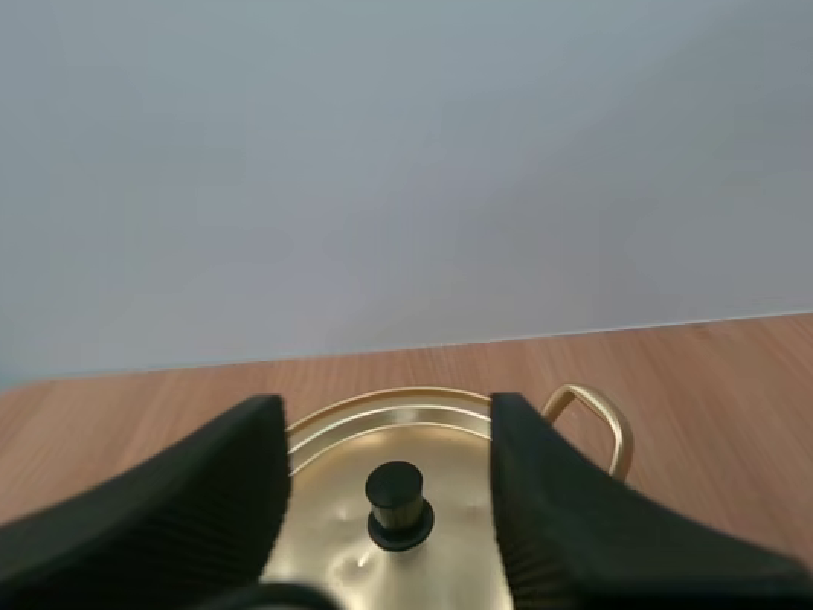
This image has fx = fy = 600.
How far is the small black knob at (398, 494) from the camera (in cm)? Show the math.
Actual span ~ 3.3 cm
Edge pixels: (396, 461), (402, 549)
Span in the image = sqrt((402 - 396)**2 + (549 - 461)**2) = 88 px
Depth = focal length * actual span / span in the image = 600 * 3.3 / 88 = 22.5 cm
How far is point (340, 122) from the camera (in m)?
0.364
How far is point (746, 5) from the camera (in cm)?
34.2
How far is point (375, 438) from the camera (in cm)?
29.0
